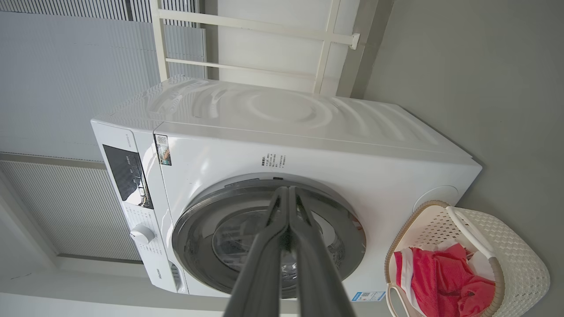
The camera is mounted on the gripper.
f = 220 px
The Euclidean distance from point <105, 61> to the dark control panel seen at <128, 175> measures 101.8 centimetres.
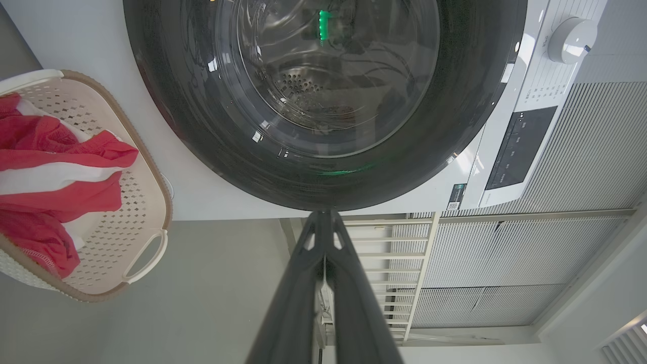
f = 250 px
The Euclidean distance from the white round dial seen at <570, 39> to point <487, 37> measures 12.8 centimetres.
